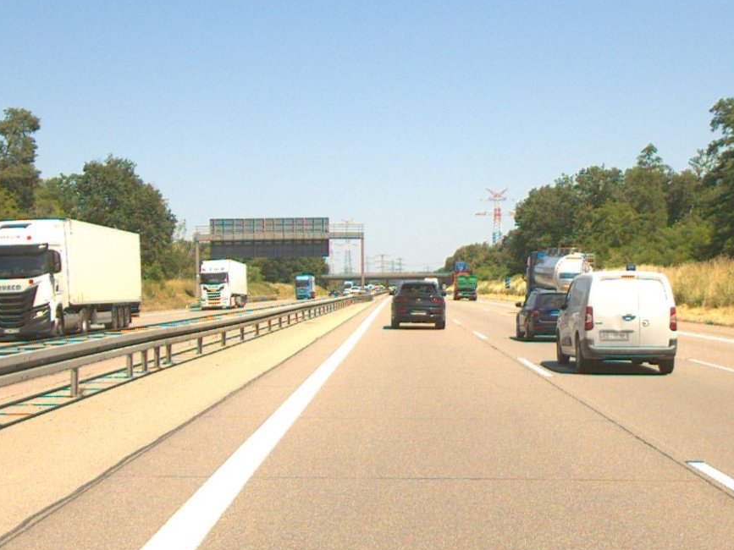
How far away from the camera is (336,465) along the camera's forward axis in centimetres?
1168

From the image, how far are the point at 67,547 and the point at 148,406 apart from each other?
932cm

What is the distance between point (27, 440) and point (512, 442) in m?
4.82

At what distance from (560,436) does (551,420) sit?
1.71 m

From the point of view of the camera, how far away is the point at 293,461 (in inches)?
475

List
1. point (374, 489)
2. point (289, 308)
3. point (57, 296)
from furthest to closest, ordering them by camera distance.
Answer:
point (289, 308)
point (57, 296)
point (374, 489)

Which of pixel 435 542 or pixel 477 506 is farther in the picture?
pixel 477 506

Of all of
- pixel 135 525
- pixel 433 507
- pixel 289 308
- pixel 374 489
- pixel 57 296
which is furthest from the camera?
pixel 289 308

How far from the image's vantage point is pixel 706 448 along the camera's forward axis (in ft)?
43.0

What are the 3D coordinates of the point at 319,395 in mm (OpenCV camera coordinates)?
(-665, 1612, 19207)

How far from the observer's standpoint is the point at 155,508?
9.47 m

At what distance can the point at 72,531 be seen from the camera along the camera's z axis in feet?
28.3

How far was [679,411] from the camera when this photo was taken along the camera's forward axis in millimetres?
16987

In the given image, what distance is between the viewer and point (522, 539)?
831 centimetres

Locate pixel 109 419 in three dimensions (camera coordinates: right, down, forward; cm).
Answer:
(-291, 156, 1565)

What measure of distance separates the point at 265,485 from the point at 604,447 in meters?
4.06

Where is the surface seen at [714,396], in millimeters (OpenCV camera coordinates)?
(4929, 1646, 19193)

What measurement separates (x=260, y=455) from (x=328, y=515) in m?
3.32

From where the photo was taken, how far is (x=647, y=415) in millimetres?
16337

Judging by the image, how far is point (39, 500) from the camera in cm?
981

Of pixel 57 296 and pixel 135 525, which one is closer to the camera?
pixel 135 525

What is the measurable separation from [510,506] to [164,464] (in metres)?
3.60
